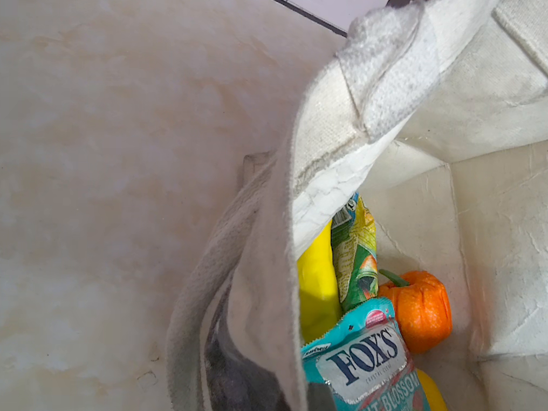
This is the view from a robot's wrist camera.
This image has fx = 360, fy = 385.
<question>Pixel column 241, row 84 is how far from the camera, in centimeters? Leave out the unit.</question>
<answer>44.4</answer>
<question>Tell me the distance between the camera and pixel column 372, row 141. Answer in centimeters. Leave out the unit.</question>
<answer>13.7</answer>
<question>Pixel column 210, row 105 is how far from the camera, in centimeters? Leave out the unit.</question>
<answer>41.5</answer>
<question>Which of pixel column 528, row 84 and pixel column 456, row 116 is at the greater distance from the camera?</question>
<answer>pixel column 456, row 116</answer>
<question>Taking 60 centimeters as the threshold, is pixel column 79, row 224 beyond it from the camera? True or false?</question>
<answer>False</answer>
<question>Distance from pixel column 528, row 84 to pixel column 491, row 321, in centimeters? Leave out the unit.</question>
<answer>19.0</answer>
